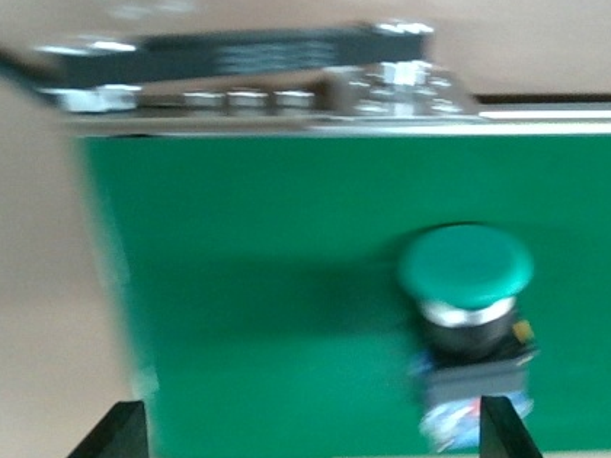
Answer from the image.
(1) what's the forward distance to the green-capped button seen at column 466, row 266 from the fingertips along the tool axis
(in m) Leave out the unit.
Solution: 0.027
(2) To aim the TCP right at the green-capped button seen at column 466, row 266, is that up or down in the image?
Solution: up
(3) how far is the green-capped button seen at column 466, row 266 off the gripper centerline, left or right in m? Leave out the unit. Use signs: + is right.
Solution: +0.048
